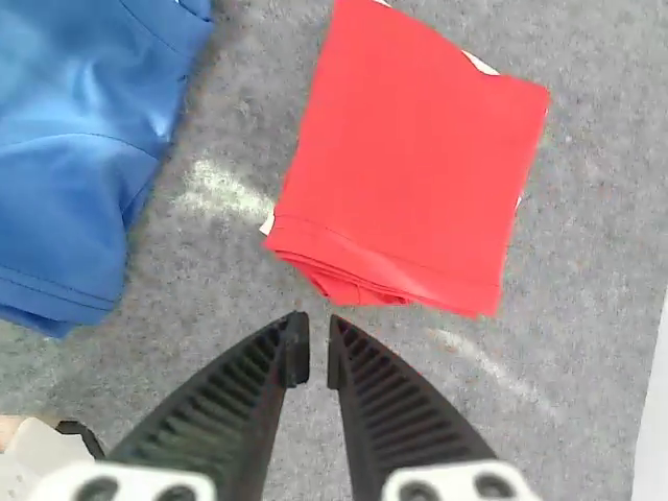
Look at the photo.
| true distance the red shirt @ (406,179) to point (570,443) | 0.286 metres |
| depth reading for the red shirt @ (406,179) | 0.264 metres |
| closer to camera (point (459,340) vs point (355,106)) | Point (355,106) |
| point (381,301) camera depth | 0.282 metres |
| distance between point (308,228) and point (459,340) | 0.170 metres |
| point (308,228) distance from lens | 0.237 metres |
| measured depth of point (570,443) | 0.396 metres |
